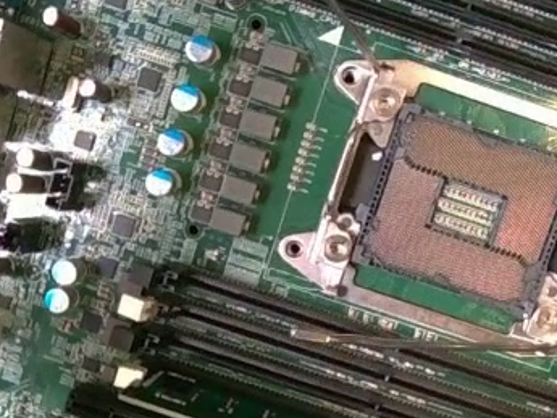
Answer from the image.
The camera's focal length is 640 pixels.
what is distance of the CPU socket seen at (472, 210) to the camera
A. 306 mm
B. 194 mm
B.

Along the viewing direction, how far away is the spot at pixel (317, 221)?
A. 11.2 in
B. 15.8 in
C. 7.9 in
C.

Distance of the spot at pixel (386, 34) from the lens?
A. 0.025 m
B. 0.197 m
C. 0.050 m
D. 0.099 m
B.

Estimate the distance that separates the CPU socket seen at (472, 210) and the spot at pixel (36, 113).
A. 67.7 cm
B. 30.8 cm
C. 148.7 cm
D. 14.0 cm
D.

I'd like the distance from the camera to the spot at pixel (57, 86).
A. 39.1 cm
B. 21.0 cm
B.

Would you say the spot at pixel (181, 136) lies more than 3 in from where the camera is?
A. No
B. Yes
B.

